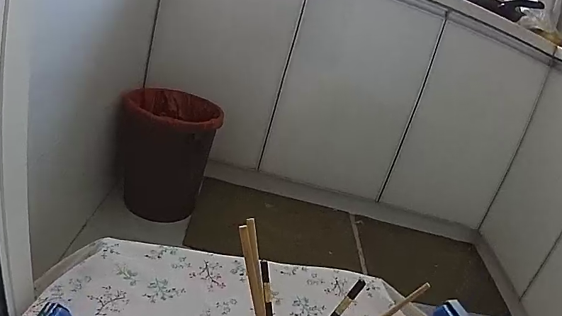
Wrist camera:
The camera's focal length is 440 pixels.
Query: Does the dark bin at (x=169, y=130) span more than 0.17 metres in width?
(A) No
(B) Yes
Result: B
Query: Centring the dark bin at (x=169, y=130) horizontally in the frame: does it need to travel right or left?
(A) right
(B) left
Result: A
